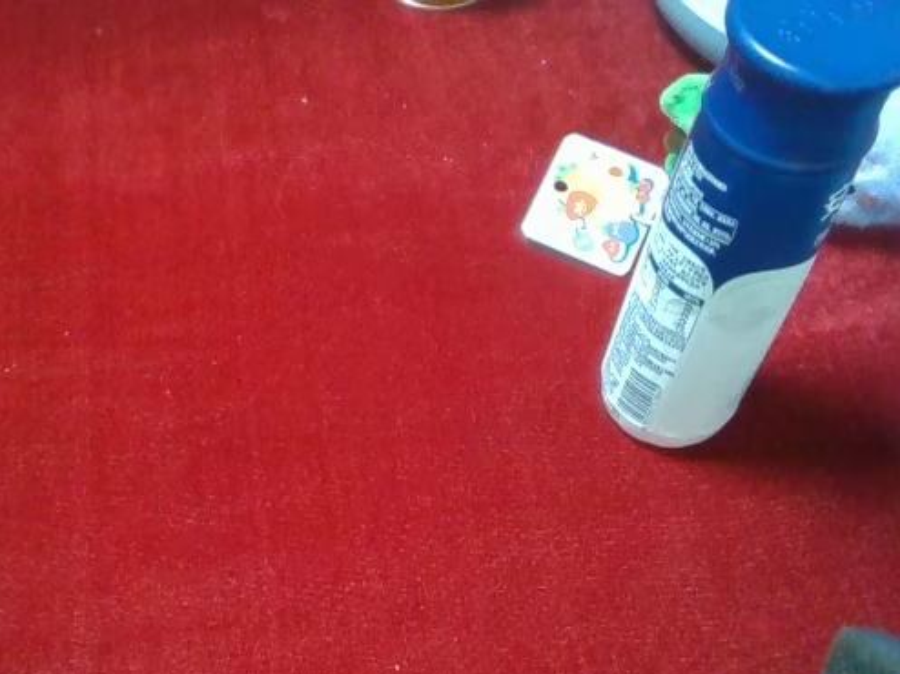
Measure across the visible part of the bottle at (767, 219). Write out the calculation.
Physical size: about 4.6 cm
Endpoints: (669, 185), (822, 239)
Size in pixels = sqrt((822 - 669)^2 + (239 - 185)^2) = 162 px
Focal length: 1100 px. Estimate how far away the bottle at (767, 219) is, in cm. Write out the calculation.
Distance = focal length * physical size / size in pixels = 1100 * 4.6 / 162 = 31.2 cm
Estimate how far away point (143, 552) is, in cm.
39.8
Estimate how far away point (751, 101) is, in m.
0.286
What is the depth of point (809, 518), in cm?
40.3
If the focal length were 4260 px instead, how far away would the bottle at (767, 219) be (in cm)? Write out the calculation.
Distance = focal length * physical size / size in pixels = 4260 * 4.6 / 162 = 121.0 cm
